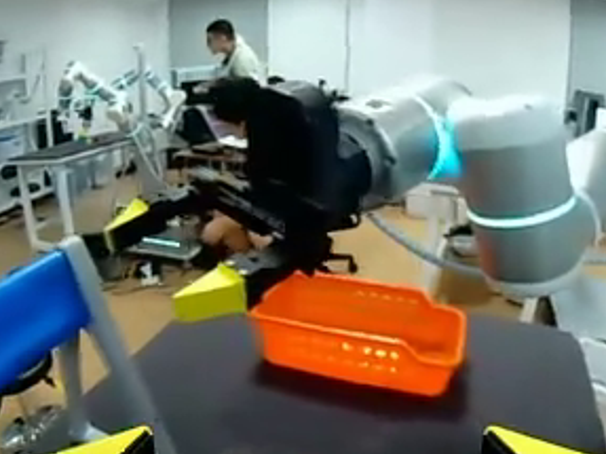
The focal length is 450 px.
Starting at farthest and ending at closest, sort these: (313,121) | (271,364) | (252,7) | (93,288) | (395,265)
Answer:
(252,7) → (395,265) → (271,364) → (93,288) → (313,121)

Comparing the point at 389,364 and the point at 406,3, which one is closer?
the point at 389,364

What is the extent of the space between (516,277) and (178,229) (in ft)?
8.267

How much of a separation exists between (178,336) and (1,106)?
4664mm

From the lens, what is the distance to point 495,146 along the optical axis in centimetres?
32.1

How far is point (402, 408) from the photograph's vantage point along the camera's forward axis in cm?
53.4

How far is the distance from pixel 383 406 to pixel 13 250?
3.555 meters

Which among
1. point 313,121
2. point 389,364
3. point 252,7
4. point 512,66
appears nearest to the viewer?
point 313,121

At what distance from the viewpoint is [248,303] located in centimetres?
25.0

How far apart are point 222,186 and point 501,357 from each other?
1.719 ft

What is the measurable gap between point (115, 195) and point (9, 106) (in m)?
1.648

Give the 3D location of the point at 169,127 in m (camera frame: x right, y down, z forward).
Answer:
(-0.957, -0.729, 3.098)

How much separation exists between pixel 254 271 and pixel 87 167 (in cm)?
521.8

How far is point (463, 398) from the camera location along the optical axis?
0.546m

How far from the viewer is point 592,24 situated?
401.5cm

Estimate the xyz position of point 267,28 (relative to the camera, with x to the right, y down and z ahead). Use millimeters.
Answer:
(-473, -2602, 5446)

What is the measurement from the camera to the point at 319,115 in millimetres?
283

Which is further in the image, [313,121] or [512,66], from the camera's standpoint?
[512,66]

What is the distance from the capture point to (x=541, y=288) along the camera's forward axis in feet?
1.136

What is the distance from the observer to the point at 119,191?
473.8cm

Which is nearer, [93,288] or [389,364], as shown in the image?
[93,288]

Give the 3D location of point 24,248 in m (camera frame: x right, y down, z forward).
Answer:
(-2.262, 0.120, 3.138)

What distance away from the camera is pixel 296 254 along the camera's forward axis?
271 millimetres
